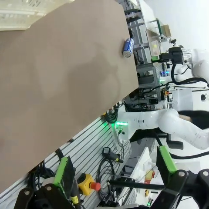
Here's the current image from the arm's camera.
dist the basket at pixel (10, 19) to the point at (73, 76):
28.7 centimetres.
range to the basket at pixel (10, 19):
25.3 centimetres.
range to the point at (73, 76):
51.2 centimetres.
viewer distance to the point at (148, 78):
282.3 centimetres.
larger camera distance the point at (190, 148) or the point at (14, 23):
The point at (190, 148).
